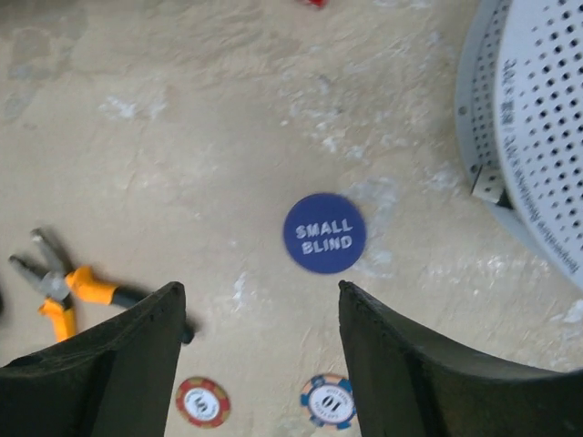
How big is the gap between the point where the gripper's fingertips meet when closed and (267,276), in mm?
96

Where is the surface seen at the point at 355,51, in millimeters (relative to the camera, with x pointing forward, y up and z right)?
(206, 86, 33)

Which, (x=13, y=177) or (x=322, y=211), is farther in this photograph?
(x=13, y=177)

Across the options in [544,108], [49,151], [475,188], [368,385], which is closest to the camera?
[368,385]

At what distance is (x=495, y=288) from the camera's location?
222 millimetres

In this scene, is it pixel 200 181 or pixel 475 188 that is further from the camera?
pixel 200 181

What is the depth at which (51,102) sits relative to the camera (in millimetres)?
241

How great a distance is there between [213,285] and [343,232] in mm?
90

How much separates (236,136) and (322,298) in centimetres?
10.9

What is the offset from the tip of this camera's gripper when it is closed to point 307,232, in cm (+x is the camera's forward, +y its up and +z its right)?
(8.4, 2.0, 2.1)

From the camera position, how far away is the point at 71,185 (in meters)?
0.252

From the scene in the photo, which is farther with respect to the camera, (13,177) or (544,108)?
(13,177)

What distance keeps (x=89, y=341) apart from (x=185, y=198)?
165 millimetres

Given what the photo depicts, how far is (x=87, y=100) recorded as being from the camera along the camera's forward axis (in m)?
0.237

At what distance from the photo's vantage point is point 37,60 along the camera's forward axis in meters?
0.236

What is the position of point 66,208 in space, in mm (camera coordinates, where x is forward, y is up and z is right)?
(257, 7, -153)

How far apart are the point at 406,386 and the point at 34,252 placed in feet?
0.928

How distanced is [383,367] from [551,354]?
0.187 meters

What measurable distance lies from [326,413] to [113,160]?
21.3cm

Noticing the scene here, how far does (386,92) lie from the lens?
209 millimetres

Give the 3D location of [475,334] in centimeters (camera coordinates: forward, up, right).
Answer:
(23.0, -6.6, 10.4)

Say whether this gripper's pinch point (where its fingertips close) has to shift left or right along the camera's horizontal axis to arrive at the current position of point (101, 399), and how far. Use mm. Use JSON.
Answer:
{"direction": "left", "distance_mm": 22}

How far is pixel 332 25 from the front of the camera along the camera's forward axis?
8.08 inches

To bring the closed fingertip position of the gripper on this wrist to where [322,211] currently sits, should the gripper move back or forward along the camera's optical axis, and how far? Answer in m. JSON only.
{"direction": "forward", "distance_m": 0.079}

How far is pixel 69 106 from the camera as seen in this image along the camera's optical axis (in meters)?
0.240

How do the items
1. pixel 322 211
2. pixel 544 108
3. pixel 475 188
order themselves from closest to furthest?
pixel 544 108, pixel 475 188, pixel 322 211

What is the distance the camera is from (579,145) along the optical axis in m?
0.141
